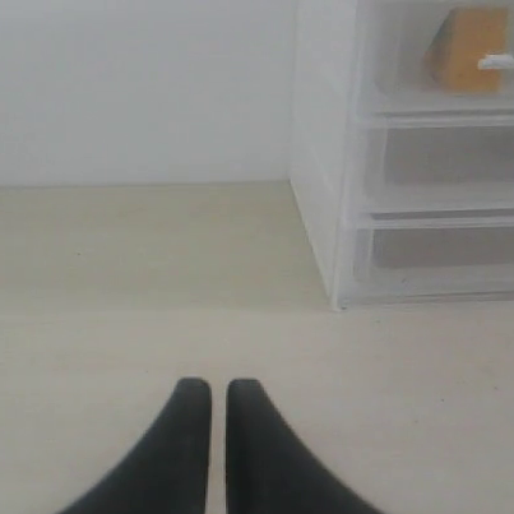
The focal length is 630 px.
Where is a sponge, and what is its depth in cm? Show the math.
Pixel: (471, 49)
Endpoints: (427, 51), (505, 51)
Span in pixels = 505 - 427 = 78 px
Physical span ≈ 4.9 cm
Depth = focal length × physical span / span in pixels = 630 × 4.9 / 78 = 39.6 cm
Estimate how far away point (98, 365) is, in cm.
43.1
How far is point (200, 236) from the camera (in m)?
0.59
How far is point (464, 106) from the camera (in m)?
0.41
